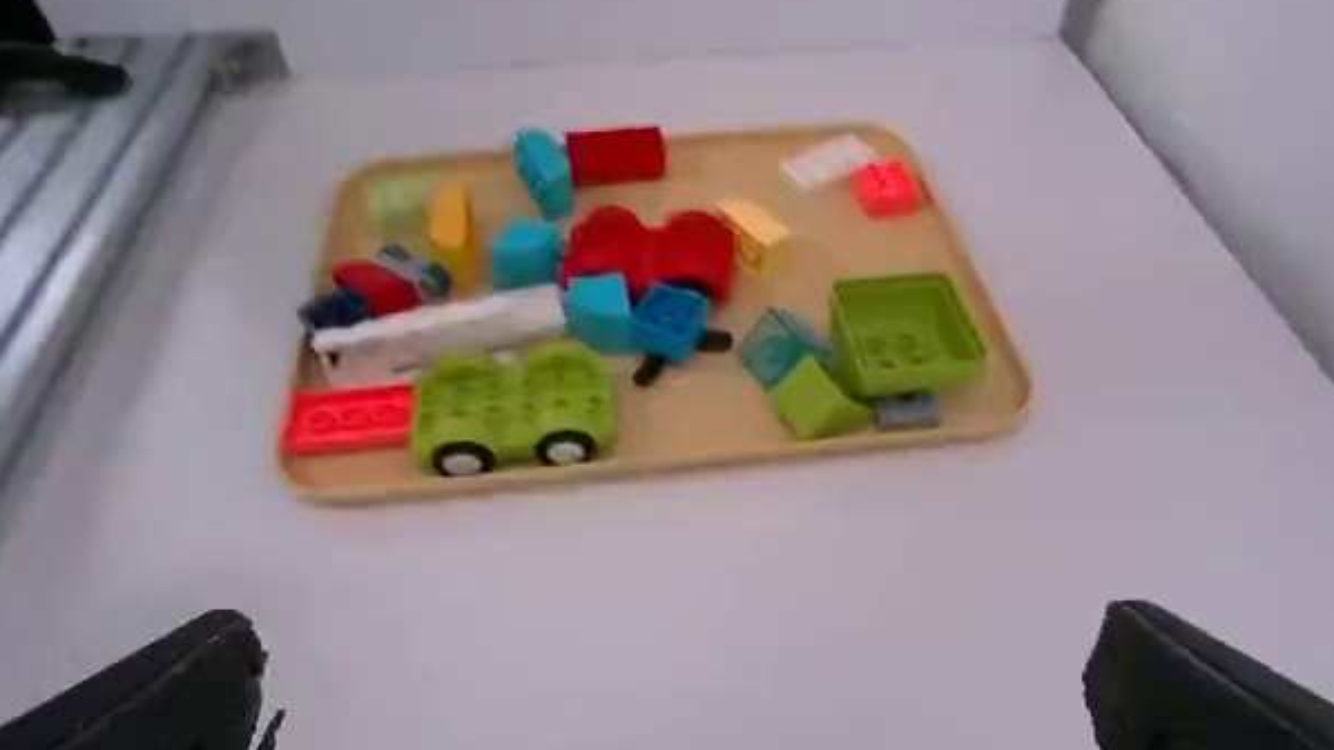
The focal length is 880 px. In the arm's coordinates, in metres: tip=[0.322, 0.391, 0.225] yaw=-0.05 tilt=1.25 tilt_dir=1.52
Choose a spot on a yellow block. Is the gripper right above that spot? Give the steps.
Yellow block: pixel (757, 228)
Going straight down, the gripper lands: below the picture
Gap right in the picture ≈ 0.043 m
Gap up in the picture ≈ 0.356 m
Picture right, in the arm's axes = (cos(yaw), sin(yaw)) = (cos(-0.05), sin(-0.05)) = (0.999, -0.050)
Picture up, in the arm's axes = (-sin(yaw), cos(yaw)) = (0.050, 0.999)
Move = gap right × picture right + gap up × picture up = 0.043 × (0.999, -0.050) + 0.356 × (0.050, 0.999) = (0.061, 0.353) m
Target = tip + move = (0.322, 0.391) + (0.061, 0.353) = (0.383, 0.744) m
Distance to move = √(0.061² + 0.353²) = 0.358 m
Lined up (within 0.02 m)? 0.358 ≥ 0.02, so no
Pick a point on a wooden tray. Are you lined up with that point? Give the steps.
Wooden tray: pixel (708, 414)
Going straight down, the gripper lands: below the picture
Gap right in the picture ≈ 0.014 m
Gap up in the picture ≈ 0.248 m
Picture right, in the arm's axes = (cos(yaw), sin(yaw)) = (cos(-0.05), sin(-0.05)) = (0.999, -0.050)
Picture up, in the arm's axes = (-sin(yaw), cos(yaw)) = (0.050, 0.999)
Move = gap right × picture right + gap up × picture up = 0.014 × (0.999, -0.050) + 0.248 × (0.050, 0.999) = (0.026, 0.247) m
Target = tip + move = (0.322, 0.391) + (0.026, 0.247) = (0.348, 0.638) m
Distance to move = √(0.026² + 0.247²) = 0.248 m
Lined up (within 0.02 m)? 0.248 ≥ 0.02, so no
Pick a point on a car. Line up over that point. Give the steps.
Car: pixel (540, 407)
Going straight down, the gripper lands: below the picture
Gap right in the picture ≈ -0.067 m
Gap up in the picture ≈ 0.231 m
Picture right, in the arm's axes = (cos(yaw), sin(yaw)) = (cos(-0.05), sin(-0.05)) = (0.999, -0.050)
Picture up, in the arm's axes = (-sin(yaw), cos(yaw)) = (0.050, 0.999)
Move = gap right × picture right + gap up × picture up = -0.067 × (0.999, -0.050) + 0.231 × (0.050, 0.999) = (-0.055, 0.234) m
Target = tip + move = (0.322, 0.391) + (-0.055, 0.234) = (0.267, 0.625) m
Distance to move = √((-0.055)² + 0.234²) = 0.240 m
Lined up already (within 0.02 m)? 0.240 ≥ 0.02, so no
